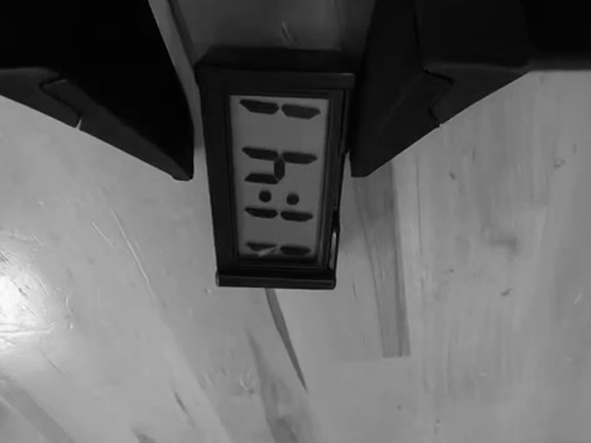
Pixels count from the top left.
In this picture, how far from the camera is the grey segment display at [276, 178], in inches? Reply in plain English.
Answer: The grey segment display at [276, 178] sits about 4.2 in away.
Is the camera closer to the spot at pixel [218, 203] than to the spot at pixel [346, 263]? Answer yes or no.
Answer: yes
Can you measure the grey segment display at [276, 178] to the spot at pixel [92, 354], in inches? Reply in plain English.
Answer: About 4.4 in.
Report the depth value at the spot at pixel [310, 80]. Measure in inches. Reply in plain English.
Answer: Approximately 3.6 in.
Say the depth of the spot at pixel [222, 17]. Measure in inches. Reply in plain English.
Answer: I'd say 3.8 in.
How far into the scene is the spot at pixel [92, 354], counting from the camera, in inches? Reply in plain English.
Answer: 6.4 in, roughly.
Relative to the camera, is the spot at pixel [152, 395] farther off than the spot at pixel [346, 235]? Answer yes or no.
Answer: yes
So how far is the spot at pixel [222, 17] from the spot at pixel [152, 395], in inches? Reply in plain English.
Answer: Somewhere around 6.0 in.
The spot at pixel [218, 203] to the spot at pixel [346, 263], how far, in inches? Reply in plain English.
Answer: Just about 2.0 in.
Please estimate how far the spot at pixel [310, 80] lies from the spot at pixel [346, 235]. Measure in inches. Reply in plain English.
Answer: 2.2 in or so.
